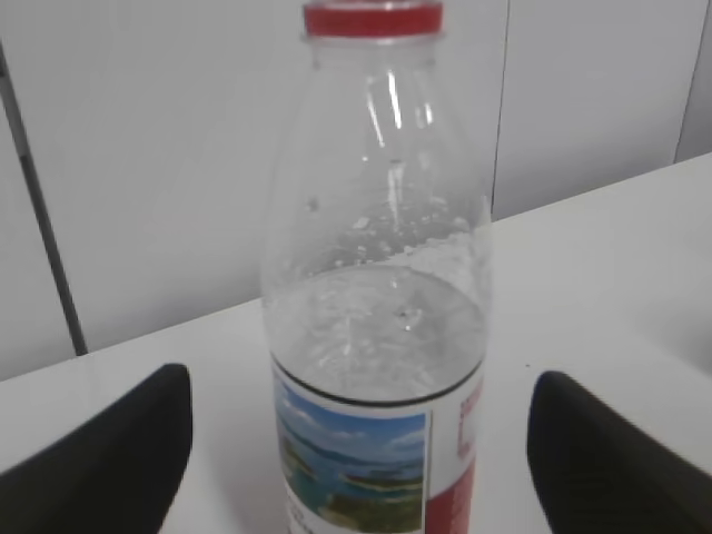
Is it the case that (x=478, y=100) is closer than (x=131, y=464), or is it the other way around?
(x=131, y=464)

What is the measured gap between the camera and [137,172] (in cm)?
34.3

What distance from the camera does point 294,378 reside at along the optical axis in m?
0.138

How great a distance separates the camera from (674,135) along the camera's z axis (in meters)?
0.691

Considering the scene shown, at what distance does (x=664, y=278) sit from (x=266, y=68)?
1.093 feet

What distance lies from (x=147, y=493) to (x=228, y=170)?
0.307 m

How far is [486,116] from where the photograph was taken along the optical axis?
0.496 meters

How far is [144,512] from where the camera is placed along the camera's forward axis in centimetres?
8.7

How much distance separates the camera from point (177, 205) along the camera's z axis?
1.197 ft

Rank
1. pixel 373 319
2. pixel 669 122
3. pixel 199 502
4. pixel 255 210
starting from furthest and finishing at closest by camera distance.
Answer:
pixel 669 122 > pixel 255 210 > pixel 199 502 > pixel 373 319

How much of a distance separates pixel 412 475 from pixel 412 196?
0.360m

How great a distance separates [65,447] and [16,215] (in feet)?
0.927

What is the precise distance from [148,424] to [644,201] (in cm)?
58.0

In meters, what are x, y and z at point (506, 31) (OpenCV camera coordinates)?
(0.129, -0.186, 0.472)

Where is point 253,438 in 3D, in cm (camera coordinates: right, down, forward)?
(-5.3, 9.8, 28.2)

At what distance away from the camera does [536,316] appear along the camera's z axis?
0.379m

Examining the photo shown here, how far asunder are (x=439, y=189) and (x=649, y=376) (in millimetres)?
239

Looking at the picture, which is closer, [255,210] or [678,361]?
[678,361]

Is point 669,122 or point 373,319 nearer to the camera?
point 373,319

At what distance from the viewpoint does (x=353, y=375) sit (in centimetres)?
13.1

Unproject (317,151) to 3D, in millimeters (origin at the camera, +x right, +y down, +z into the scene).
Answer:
(-29, -73, 411)

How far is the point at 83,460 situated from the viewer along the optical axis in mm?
76

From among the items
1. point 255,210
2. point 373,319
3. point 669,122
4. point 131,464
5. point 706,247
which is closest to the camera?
point 131,464
